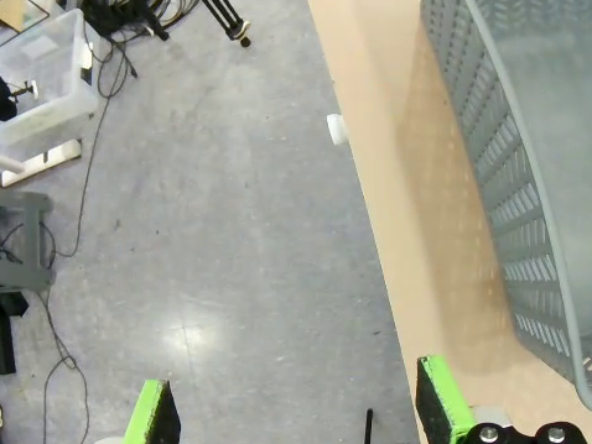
What depth would a depth sensor at the camera report for the spot at pixel 46,188 (m)? -> 1.42
From the camera, how far is the spot at pixel 115,264 (m)? -> 1.31
depth of the spot at pixel 384,435
[m] -> 1.10
What's the distance to the spot at pixel 321,199 from the camera position (m)? -> 1.21
Which is further off, the spot at pixel 497,238 or the spot at pixel 372,259? -> spot at pixel 372,259
I'd like the distance from the camera to the spot at pixel 200,320. [m] -> 1.24
The spot at pixel 372,259 and the spot at pixel 321,199: distance (m)? -> 0.21
how far the spot at pixel 115,264 from the spot at pixel 384,435
[m] -> 0.94
